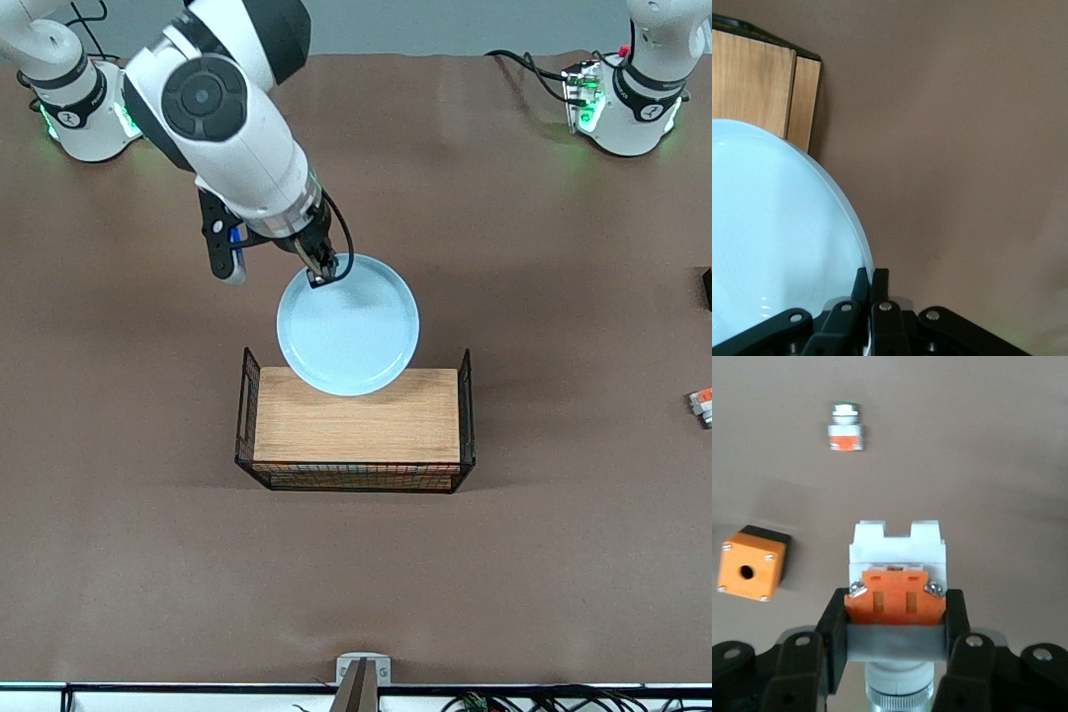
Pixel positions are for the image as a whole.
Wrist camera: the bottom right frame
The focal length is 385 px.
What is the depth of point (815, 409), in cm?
52.5
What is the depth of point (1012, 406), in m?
0.52
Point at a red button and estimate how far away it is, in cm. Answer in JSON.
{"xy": [895, 580], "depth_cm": 13.9}
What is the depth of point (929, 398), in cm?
52.0
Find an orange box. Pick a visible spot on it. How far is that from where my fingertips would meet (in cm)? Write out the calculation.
Where the fingertips would meet: pixel (897, 624), depth ≈ 16.4 cm
Orange box: pixel (750, 564), depth ≈ 51.5 cm
Ahead = object depth − fingertip depth = 51.5 − 16.4 = 35.1 cm
Right of the fingertips ≈ -22.2 cm
Down from the fingertips ≈ 5.4 cm
Straight-line distance = √(ahead² + right² + down²) = √(35.1² + (-22.2)² + 5.4²) = 41.9 cm
